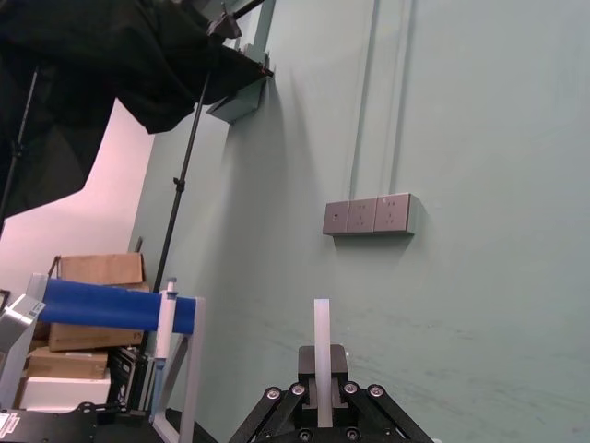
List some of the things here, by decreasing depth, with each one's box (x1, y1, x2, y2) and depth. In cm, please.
- cardboard box: [57, 253, 144, 285]; 173.1 cm
- cardboard box: [49, 282, 150, 352]; 161.7 cm
- cardboard box: [27, 347, 107, 379]; 150.2 cm
- white box: [18, 370, 111, 412]; 146.4 cm
- black tripod stand: [153, 0, 265, 293]; 115.6 cm
- black fabric softbox: [0, 0, 266, 215]; 112.3 cm
- black tripod stand: [0, 66, 39, 238]; 105.4 cm
- wall power socket: [323, 193, 419, 236]; 81.8 cm
- white metal frame: [153, 298, 206, 443]; 70.1 cm
- blue cylinder roll: [40, 279, 195, 334]; 57.6 cm

